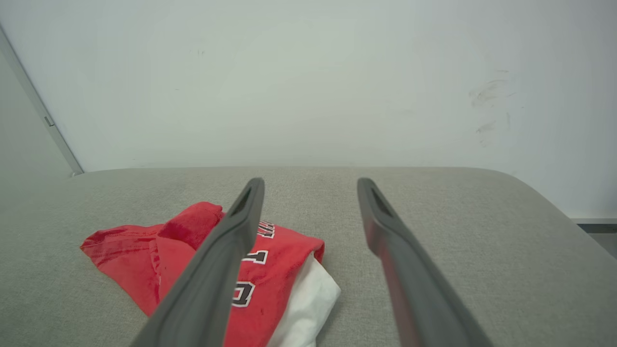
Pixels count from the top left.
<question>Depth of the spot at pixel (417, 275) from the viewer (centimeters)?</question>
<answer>Maybe 6.4 centimeters.</answer>
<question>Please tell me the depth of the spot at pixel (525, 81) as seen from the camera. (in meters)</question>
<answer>It's 0.553 meters away.</answer>
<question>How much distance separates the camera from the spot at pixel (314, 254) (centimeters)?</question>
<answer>Roughly 23.8 centimeters from the viewpoint.</answer>
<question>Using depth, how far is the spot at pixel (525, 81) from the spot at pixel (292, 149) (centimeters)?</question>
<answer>They're about 62.6 centimeters apart.</answer>
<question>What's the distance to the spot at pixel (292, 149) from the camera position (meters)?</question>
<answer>That's 0.723 meters.</answer>
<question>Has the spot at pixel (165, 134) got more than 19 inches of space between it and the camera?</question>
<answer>yep</answer>
